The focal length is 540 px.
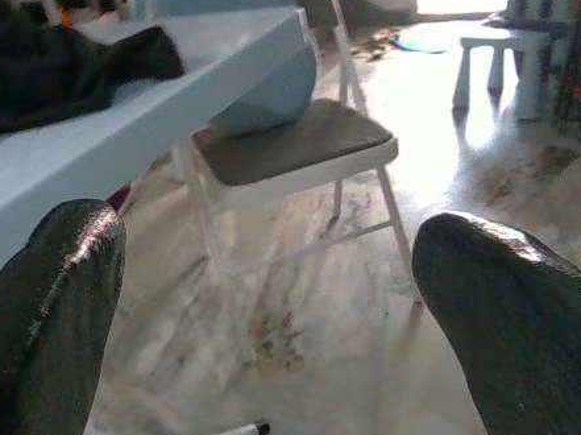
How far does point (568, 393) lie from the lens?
2.58 inches

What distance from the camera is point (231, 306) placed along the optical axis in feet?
3.491

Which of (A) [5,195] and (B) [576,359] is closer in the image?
(B) [576,359]

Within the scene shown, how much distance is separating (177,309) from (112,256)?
1176mm

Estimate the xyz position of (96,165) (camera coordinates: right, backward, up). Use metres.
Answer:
(-0.126, -0.340, 0.034)

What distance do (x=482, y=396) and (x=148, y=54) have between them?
38.6 centimetres

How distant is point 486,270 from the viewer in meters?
0.083

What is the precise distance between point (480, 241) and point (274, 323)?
1102mm

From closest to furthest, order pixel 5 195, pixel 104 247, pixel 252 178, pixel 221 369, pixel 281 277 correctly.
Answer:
pixel 104 247
pixel 5 195
pixel 252 178
pixel 221 369
pixel 281 277

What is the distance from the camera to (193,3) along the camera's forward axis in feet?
3.197

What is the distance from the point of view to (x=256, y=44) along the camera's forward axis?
49.0 cm

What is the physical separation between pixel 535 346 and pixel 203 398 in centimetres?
101.4

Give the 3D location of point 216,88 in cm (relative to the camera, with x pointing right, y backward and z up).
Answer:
(-6.2, -44.3, 10.8)

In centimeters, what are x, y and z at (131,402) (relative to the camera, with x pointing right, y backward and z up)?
(-30.6, -101.7, -35.6)

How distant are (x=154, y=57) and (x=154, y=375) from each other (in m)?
0.814

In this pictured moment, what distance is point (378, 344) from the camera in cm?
108.8

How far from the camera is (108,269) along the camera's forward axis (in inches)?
3.57

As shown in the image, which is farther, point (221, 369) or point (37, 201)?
point (221, 369)

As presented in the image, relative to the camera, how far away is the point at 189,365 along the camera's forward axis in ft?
3.556

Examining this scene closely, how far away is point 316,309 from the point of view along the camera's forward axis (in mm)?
1187

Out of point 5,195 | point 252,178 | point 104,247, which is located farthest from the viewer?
point 252,178

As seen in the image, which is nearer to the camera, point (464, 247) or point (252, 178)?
point (464, 247)

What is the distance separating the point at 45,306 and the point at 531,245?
0.069m
